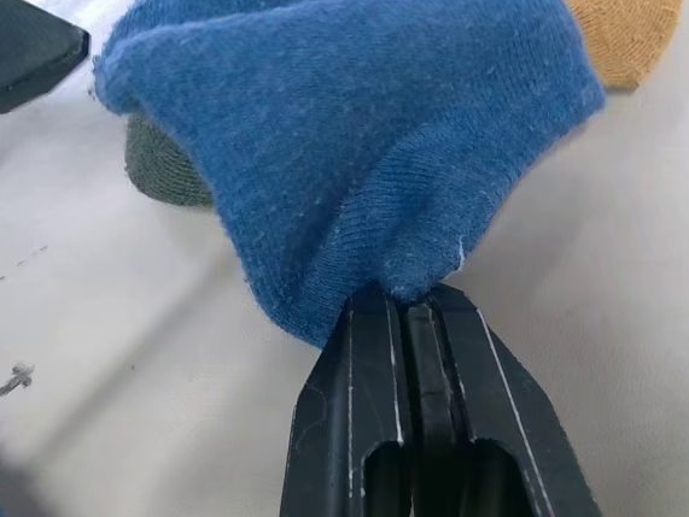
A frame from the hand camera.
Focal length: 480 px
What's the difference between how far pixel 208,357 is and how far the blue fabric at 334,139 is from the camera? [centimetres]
2.6 centimetres
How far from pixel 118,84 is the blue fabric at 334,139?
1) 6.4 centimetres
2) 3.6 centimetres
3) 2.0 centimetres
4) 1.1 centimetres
2
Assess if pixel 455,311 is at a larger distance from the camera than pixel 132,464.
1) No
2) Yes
1
